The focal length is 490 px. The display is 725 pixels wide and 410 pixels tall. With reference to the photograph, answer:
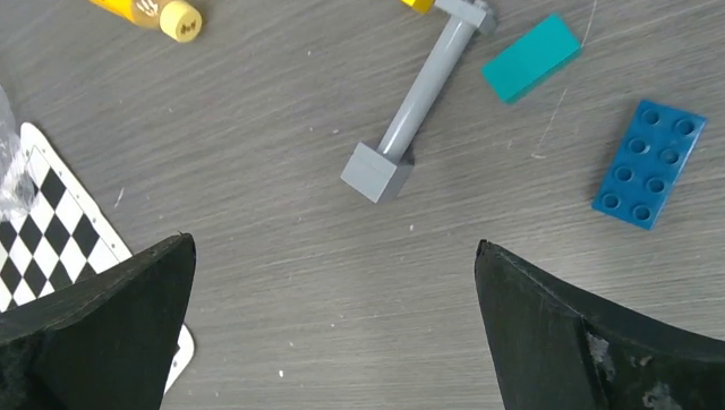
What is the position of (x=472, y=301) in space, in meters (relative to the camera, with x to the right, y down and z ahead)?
(0.074, 0.065, 0.333)

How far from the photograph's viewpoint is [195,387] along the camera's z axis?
1.496 feet

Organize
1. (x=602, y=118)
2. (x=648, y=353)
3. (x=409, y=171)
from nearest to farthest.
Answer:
(x=648, y=353)
(x=602, y=118)
(x=409, y=171)

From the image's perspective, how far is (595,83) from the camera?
288 millimetres

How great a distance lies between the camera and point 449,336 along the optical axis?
34.3cm

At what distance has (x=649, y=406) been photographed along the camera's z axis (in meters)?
0.067

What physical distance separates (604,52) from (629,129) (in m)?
0.051

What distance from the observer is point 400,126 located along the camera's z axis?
0.316 meters

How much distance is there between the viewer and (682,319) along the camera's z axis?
281 millimetres

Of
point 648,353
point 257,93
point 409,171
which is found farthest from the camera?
point 257,93

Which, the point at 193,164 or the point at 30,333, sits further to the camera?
the point at 193,164

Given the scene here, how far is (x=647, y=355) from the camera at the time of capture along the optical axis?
0.222ft

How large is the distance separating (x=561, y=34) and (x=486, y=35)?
5.0cm

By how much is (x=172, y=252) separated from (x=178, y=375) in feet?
1.259

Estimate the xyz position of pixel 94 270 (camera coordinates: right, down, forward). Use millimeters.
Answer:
(-283, 69, 504)

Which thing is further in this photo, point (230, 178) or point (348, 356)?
point (230, 178)

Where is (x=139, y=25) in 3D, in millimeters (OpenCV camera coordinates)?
(-191, -154, 407)

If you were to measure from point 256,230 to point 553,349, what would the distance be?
33.5 centimetres

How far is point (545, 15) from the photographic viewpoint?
0.296m

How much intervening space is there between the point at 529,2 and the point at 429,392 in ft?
0.879

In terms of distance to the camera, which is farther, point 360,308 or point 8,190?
point 8,190

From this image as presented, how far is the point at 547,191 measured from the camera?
306 mm

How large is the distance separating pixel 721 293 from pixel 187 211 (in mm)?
394
